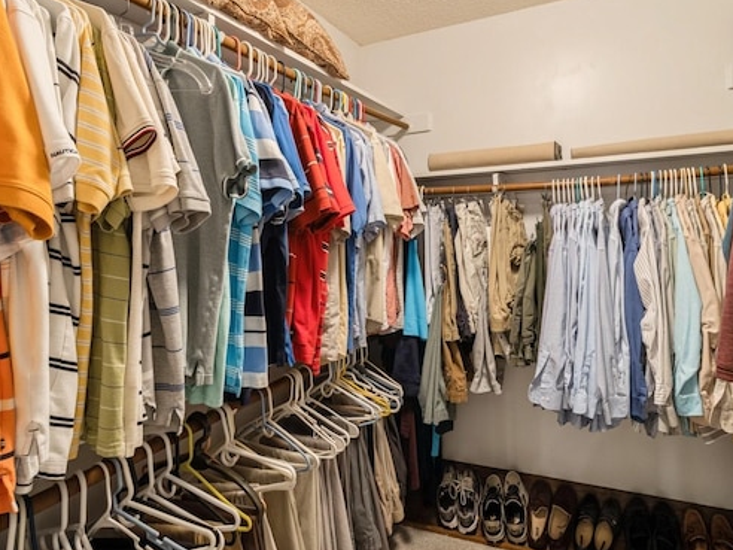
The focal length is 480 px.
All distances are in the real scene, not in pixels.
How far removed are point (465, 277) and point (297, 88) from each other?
104 cm

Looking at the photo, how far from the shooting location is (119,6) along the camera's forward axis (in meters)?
1.16

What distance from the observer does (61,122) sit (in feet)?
2.22

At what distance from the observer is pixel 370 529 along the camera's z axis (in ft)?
5.69

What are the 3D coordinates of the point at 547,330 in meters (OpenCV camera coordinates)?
(0.71, 0.21, 1.83)

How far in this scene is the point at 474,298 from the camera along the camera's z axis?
2.02 meters

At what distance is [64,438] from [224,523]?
1.59 feet

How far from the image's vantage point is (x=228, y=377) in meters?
1.08

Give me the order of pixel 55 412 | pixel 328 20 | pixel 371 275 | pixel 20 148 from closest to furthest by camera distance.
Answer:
pixel 20 148 < pixel 55 412 < pixel 371 275 < pixel 328 20

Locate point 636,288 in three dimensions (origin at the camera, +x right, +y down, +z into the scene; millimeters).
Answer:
(991, 48, 1675)

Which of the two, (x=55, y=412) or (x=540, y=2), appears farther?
(x=540, y=2)

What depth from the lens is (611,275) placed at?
1.73 metres

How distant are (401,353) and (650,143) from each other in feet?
4.41

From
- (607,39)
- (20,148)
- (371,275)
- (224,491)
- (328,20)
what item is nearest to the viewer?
(20,148)

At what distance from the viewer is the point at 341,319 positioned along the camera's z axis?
147 centimetres

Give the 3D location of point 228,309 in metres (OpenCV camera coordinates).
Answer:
(-0.29, 0.07, 1.03)

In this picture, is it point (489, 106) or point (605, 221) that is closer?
point (605, 221)

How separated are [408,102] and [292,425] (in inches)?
68.1

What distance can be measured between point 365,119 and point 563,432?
5.78 feet

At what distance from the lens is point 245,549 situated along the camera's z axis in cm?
122

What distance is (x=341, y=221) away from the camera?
1312 millimetres

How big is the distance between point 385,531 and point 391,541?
0.49 m

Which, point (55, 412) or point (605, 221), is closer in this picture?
point (55, 412)
